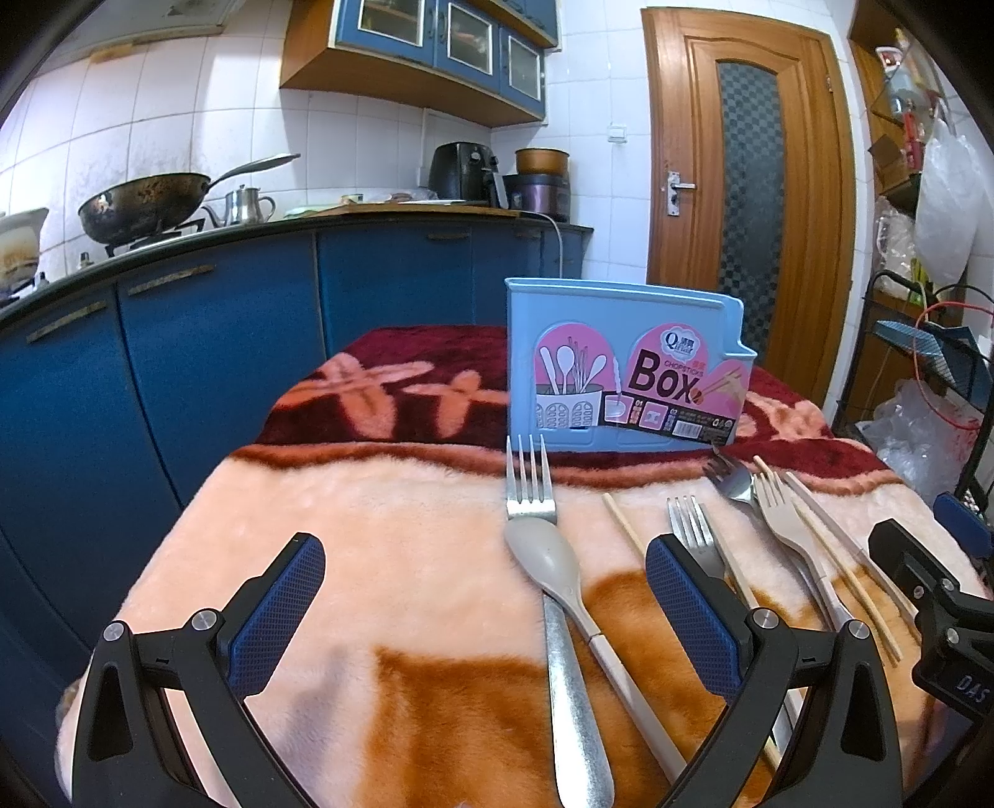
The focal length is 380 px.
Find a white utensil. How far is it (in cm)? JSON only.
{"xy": [547, 355], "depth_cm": 23.2}
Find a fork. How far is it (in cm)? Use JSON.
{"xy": [574, 708], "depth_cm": 10.6}
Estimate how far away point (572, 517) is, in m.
0.196
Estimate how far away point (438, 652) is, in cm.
12.8
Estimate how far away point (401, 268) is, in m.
0.790
